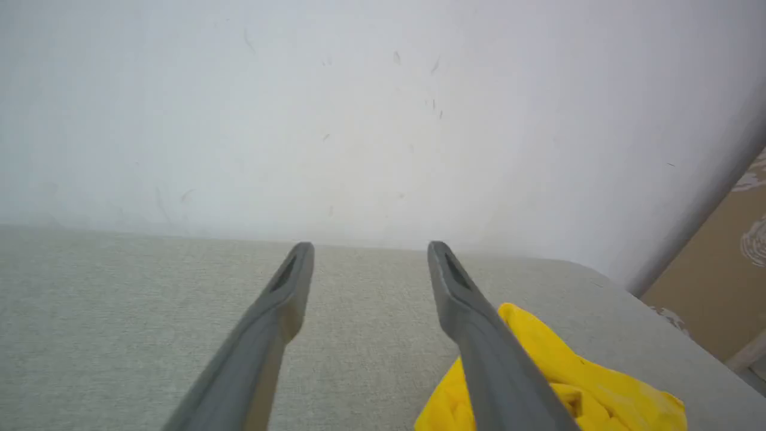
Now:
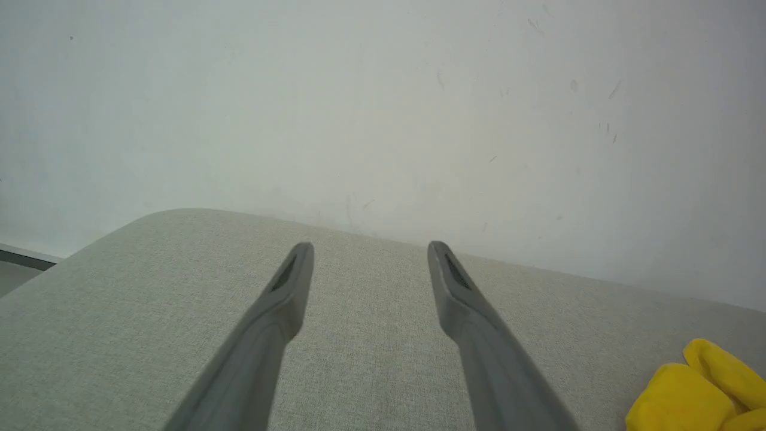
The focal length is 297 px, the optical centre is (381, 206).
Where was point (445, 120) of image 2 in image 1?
[266, 92]
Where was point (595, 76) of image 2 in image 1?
[419, 51]
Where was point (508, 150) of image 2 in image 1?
[342, 127]
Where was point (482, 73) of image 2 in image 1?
[301, 37]
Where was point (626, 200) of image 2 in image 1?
[457, 174]
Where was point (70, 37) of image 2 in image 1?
out of view
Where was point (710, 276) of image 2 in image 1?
[529, 235]
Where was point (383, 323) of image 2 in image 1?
[140, 362]
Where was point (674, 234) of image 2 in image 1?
[499, 202]
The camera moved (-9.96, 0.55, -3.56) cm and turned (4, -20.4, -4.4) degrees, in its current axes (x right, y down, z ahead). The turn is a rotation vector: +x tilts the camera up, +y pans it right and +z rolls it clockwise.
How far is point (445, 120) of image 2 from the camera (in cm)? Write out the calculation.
Same point in image 1: (266, 92)
Lens distortion: small
Corrected for the turn = (266, 92) rotated by (-4, 20.4, 4.4) degrees = (386, 118)
Parallax in x = 386 - 445 = -59 px
Pixels from centre = 386 - 381 = 5 px
Depth = (focal length · move right - pixels from centre · move ahead) / parallax = (297 · (-9.96) - 5 · (-3.56)) / (-59) = (-2958.12 - (-17.8)) / (-59) = -2940.32 / (-59) = 49.8 cm
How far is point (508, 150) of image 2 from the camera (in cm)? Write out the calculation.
Same point in image 1: (342, 127)
Lens distortion: small
Corrected for the turn = (342, 127) rotated by (-4, 20.4, 4.4) degrees = (454, 149)
Parallax in x = 454 - 508 = -54 px
Pixels from centre = 454 - 381 = 73 px
Depth = (focal length · move right - pixels from centre · move ahead) / parallax = (297 · (-9.96) - 73 · (-3.56)) / (-54) = (-2958.12 - (-259.88)) / (-54) = -2698.24 / (-54) = 50.0 cm
